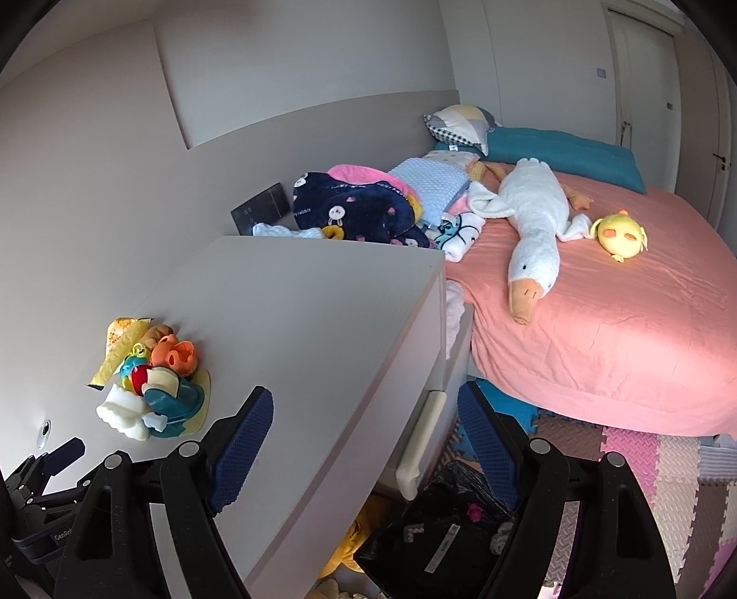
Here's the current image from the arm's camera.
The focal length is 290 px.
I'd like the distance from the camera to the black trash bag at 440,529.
approximately 24.0 inches
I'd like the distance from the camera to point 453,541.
approximately 22.5 inches
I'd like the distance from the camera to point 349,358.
approximately 10.3 inches
